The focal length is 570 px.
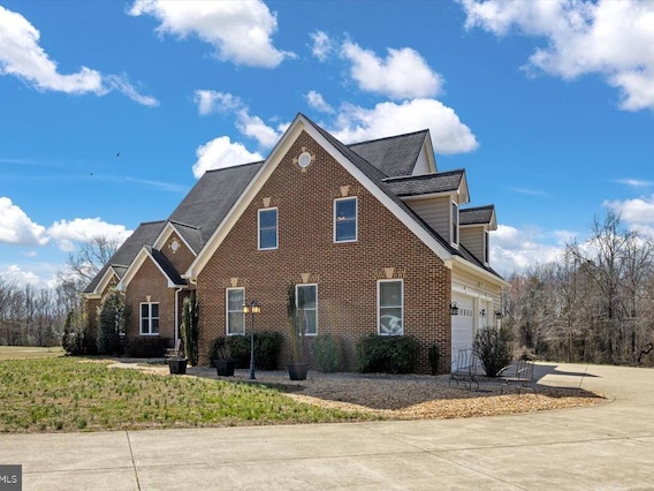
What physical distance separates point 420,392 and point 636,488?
695cm

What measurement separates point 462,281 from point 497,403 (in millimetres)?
7388

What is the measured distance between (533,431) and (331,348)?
383 inches

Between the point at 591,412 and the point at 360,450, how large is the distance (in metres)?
5.89

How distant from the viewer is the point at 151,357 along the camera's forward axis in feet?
89.6

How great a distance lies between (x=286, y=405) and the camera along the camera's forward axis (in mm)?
11263

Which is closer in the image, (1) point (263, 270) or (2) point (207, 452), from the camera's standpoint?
(2) point (207, 452)

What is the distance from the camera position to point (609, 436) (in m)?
8.65

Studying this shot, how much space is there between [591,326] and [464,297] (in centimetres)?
1695

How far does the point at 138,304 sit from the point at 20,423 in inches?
798

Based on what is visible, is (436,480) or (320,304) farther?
(320,304)

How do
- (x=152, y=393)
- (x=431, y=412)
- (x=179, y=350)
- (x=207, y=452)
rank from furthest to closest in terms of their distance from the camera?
(x=179, y=350) > (x=152, y=393) > (x=431, y=412) > (x=207, y=452)

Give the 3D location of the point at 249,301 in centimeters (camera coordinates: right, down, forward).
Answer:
(-265, 190, 1946)

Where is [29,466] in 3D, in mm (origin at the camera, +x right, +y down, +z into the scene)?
(-3287, 2435, 6241)

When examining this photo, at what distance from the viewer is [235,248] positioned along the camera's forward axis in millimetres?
20509

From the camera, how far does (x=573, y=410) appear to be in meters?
11.1

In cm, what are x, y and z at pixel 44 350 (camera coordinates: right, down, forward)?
(-1943, 724, 3887)

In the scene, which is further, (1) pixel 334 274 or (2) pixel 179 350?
(2) pixel 179 350

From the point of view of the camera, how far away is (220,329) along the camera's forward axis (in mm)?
20618

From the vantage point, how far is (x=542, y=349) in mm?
34471

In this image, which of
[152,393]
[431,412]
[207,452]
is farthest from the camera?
[152,393]

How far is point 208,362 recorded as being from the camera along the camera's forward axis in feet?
67.4

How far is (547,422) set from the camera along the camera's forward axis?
31.9 feet
